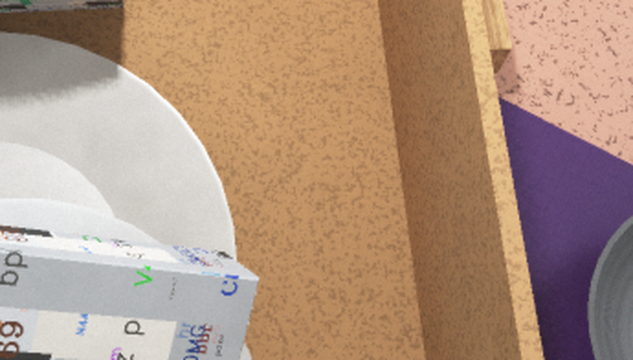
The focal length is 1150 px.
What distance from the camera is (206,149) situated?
60.9 cm

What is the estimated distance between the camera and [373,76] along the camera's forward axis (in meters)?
0.633

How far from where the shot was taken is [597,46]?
2.151ft

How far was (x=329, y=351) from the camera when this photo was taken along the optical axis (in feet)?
1.905

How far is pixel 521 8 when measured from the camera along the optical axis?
65.9 centimetres

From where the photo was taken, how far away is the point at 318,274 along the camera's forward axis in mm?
593

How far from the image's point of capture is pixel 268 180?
60.7cm
